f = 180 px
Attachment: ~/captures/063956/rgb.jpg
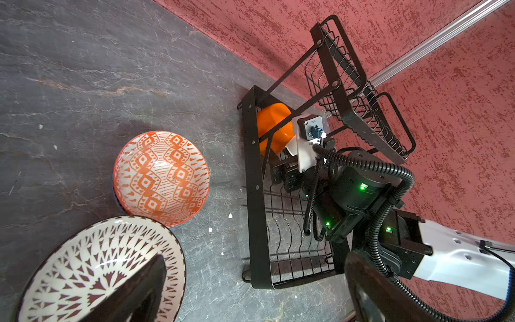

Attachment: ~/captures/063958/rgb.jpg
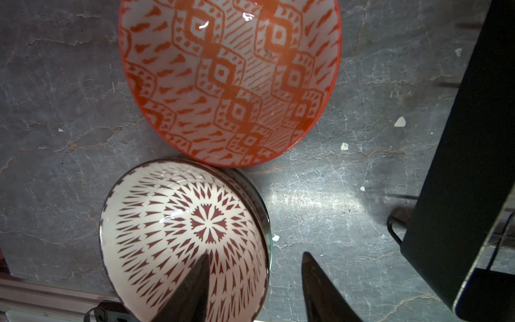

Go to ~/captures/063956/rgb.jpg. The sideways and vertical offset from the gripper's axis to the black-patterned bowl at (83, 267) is 16 cm left and 7 cm down.
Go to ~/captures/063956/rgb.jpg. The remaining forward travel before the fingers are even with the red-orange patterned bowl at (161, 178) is 17 cm.
